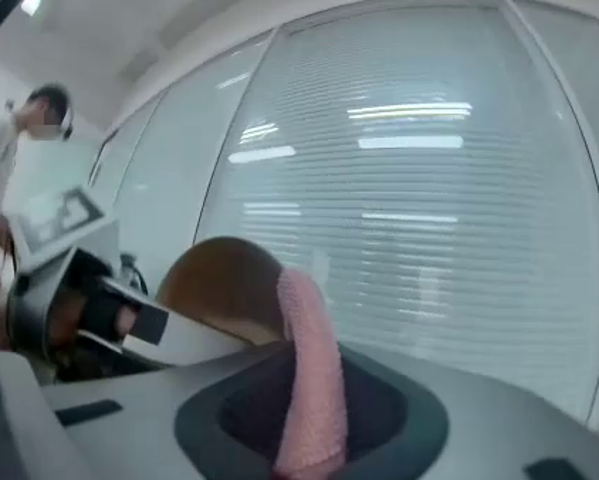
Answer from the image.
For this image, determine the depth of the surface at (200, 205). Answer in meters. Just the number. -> 0.691
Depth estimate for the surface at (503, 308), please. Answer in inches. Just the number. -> 10.6
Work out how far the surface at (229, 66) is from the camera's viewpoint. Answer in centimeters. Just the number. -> 97.0
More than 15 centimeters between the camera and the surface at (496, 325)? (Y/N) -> Y
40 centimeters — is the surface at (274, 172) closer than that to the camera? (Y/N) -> N
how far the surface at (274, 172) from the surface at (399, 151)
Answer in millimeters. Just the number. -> 328
